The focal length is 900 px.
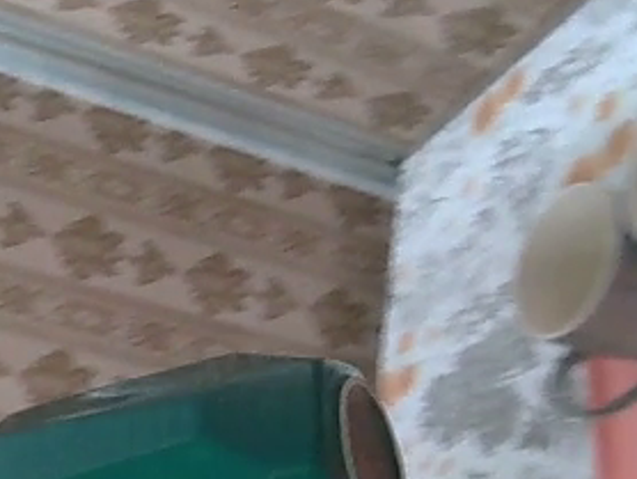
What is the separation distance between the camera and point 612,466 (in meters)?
0.528

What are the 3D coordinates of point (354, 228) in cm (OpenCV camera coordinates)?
(3.7, -1.0, 99.5)

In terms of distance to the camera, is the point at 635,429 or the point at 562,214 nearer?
the point at 562,214

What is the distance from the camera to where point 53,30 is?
88.7 centimetres

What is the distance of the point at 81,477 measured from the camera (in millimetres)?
225

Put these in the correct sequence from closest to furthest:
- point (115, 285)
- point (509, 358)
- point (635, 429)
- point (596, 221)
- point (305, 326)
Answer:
point (596, 221)
point (635, 429)
point (509, 358)
point (115, 285)
point (305, 326)

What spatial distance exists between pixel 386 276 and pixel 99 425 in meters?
0.765

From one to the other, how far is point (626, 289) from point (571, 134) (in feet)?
0.899

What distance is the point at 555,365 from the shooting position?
2.022 ft

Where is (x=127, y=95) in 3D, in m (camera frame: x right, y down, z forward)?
(-0.196, -0.146, 0.921)

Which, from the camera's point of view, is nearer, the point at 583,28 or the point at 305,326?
the point at 583,28

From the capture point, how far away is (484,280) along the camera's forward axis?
73.7 centimetres

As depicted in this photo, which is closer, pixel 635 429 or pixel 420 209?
pixel 635 429

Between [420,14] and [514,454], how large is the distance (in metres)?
0.401

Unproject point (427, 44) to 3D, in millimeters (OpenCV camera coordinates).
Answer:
(96, -174, 860)

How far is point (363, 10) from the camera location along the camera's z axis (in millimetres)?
831

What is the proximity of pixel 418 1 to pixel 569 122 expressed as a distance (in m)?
0.194

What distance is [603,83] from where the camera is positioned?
26.42 inches

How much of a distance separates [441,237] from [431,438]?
19.1 centimetres

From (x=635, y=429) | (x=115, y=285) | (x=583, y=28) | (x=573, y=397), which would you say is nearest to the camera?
(x=635, y=429)

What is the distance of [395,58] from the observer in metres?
0.885

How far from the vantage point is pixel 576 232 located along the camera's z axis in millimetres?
477

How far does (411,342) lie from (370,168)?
0.256 metres
